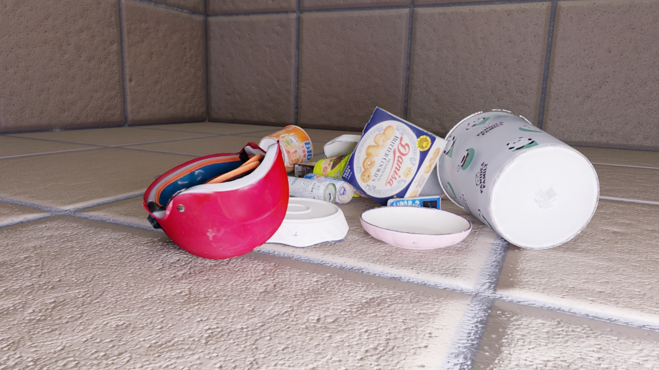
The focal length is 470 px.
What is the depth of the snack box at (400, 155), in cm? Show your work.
Edge pixels: (411, 123), (373, 199)
Real size ≈ 18.5 cm
Apparent size = √((411 − 373)² + (199 − 123)²) = 85 px
Distance = focal length × real size / apparent size = 470 × 18.5 / 85 = 102.3 cm
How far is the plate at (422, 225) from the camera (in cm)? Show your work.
Edge pixels: (362, 226), (471, 230)
Real size ≈ 19.3 cm
Apparent size = √((471 − 362)² + (230 − 226)²) = 109 px
Distance = focal length × real size / apparent size = 470 × 19.3 / 109 = 83.2 cm
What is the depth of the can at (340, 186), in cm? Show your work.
Edge pixels: (309, 173), (347, 202)
Real size ≈ 11.4 cm
Apparent size = √((347 − 309)² + (202 − 173)²) = 48 px
Distance = focal length × real size / apparent size = 470 × 11.4 / 48 = 111.6 cm
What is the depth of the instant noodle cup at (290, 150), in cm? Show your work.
Edge pixels: (263, 149), (300, 127)
Real size ≈ 13.6 cm
Apparent size = √((300 − 263)² + (149 − 127)²) = 43 px
Distance = focal length × real size / apparent size = 470 × 13.6 / 43 = 148.7 cm
